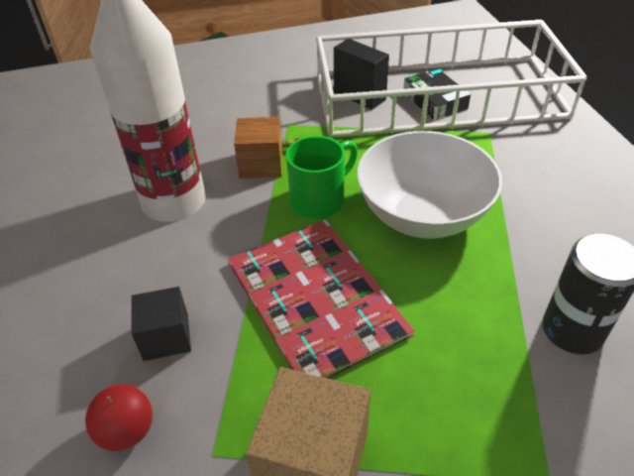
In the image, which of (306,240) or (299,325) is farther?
(306,240)

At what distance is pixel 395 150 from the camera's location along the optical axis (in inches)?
31.41

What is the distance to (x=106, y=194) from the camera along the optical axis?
82.4 centimetres

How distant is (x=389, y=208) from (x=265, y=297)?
0.701ft

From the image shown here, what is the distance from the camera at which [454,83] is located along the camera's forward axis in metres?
0.95

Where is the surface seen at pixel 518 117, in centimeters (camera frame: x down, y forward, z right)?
(-18.5, 90.7, 31.0)

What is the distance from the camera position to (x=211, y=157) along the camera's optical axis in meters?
0.88

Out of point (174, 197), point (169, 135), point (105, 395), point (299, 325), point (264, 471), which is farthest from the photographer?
point (174, 197)

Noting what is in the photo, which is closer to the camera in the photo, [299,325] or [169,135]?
[299,325]

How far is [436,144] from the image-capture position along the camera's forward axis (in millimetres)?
798

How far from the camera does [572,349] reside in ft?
2.03

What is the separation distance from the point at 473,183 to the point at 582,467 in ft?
1.21

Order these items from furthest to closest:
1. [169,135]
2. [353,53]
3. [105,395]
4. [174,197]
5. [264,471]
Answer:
[353,53] → [174,197] → [169,135] → [105,395] → [264,471]

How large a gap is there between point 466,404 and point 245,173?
1.424ft

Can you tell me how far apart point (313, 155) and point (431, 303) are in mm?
258

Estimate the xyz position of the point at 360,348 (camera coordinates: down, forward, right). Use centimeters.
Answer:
(11.7, 62.7, 4.6)

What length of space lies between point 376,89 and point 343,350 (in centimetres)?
47.1

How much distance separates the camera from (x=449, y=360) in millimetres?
624

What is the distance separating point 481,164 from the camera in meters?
0.77

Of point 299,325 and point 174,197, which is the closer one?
point 299,325

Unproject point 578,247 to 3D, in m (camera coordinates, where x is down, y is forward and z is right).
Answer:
(0.009, 0.568, 0.252)

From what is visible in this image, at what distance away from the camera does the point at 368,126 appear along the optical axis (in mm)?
921

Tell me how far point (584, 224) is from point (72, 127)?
77.3cm
